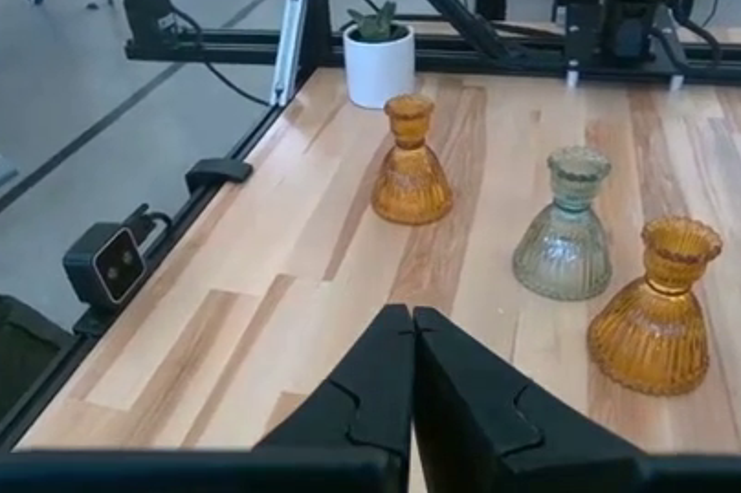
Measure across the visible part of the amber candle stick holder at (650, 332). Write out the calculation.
Physical size: about 9.9 cm
Opposite edges: (643, 391), (662, 218)
Apparent size = sqrt((662 - 643)^2 + (391 - 218)^2) = 174 px
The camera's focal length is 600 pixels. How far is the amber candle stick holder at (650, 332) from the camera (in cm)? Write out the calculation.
Distance = focal length * physical size / apparent size = 600 * 9.9 / 174 = 34.1 cm
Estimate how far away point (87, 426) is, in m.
0.349
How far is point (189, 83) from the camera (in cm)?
262.5
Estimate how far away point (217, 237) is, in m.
0.483
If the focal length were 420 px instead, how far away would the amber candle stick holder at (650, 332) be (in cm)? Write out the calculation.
Distance = focal length * physical size / apparent size = 420 * 9.9 / 174 = 23.9 cm
